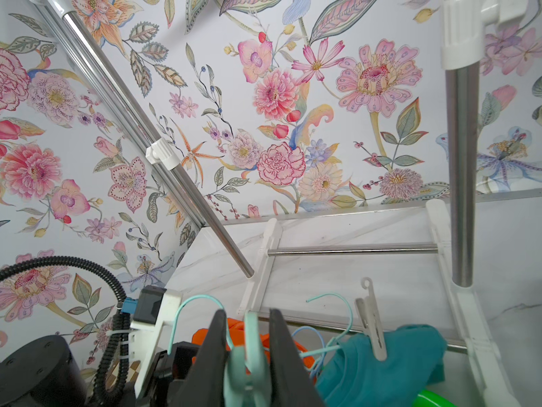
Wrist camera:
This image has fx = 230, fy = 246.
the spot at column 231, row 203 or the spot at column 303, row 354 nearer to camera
spot at column 303, row 354
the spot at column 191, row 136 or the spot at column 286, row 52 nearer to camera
spot at column 286, row 52
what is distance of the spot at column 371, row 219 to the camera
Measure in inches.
23.9
